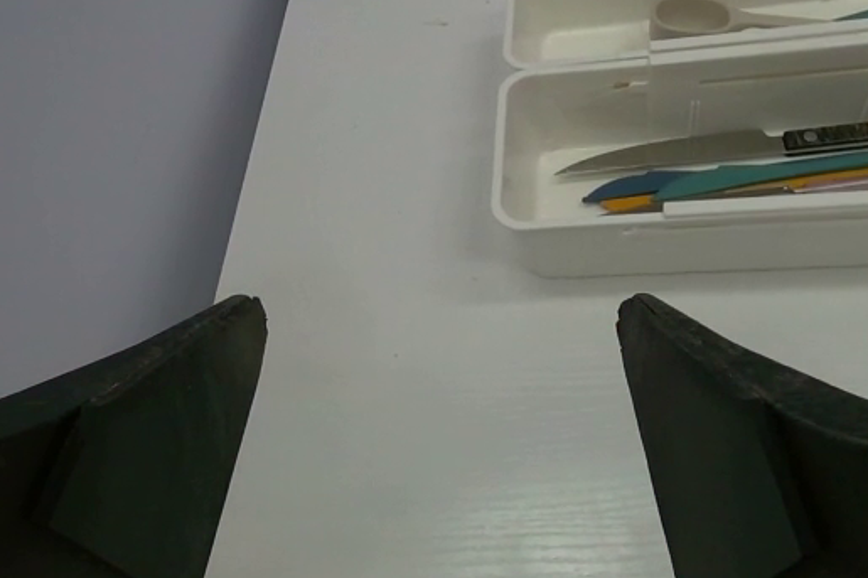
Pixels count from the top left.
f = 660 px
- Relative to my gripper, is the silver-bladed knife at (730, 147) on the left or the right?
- right
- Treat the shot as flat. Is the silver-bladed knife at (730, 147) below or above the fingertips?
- above
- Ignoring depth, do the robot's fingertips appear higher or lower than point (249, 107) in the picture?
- lower
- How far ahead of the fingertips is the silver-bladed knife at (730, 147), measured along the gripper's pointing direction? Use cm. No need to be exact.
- 18 cm
